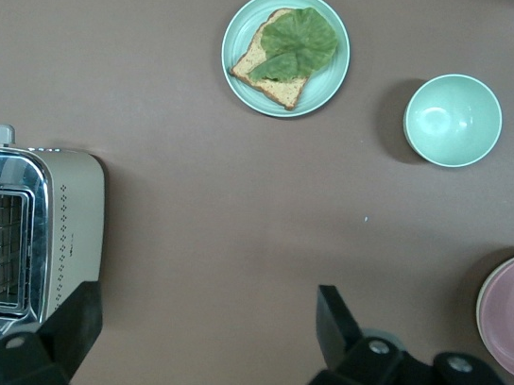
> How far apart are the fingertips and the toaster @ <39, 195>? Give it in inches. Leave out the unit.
14.4
